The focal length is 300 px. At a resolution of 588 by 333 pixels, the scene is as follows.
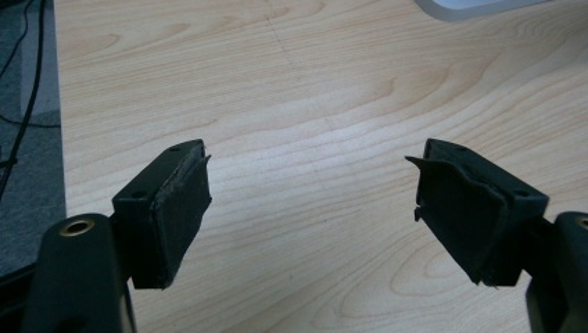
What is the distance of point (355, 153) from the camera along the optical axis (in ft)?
0.632

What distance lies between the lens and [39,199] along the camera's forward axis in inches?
31.83

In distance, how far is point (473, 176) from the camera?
0.270 feet

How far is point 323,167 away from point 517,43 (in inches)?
8.82

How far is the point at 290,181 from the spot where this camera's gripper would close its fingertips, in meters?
0.073

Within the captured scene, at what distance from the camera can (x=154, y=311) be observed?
140mm

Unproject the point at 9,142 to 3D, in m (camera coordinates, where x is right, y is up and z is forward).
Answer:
(-0.830, 0.072, 0.871)

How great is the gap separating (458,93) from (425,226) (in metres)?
0.116

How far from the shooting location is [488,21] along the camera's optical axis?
275 mm

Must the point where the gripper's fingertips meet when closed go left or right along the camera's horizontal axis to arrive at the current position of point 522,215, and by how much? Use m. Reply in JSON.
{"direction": "right", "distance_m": 0.050}

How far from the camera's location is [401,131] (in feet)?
0.672

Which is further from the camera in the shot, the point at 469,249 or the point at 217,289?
the point at 217,289

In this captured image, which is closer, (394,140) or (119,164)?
(119,164)

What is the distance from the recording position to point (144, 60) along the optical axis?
0.211 metres

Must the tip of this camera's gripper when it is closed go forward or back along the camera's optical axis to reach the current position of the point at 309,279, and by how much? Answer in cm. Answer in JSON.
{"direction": "forward", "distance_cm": 4.7}

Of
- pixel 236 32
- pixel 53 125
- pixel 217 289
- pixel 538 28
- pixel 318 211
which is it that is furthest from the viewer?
pixel 53 125

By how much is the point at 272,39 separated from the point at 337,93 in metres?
0.069

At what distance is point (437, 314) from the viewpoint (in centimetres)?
15.3

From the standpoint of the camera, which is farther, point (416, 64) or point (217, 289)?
point (416, 64)

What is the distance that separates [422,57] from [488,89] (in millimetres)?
56

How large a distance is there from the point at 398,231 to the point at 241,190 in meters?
0.092

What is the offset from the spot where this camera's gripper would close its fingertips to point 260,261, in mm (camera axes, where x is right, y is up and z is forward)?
(-22, -54, 48)

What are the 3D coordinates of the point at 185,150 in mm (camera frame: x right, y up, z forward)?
(-35, 5, 97)

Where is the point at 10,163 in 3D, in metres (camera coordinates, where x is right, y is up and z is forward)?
(-0.801, 0.011, 0.844)

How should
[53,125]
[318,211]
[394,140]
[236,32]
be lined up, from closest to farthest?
[318,211] < [394,140] < [236,32] < [53,125]

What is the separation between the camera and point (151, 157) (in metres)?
0.177

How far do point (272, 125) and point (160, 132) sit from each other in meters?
0.070
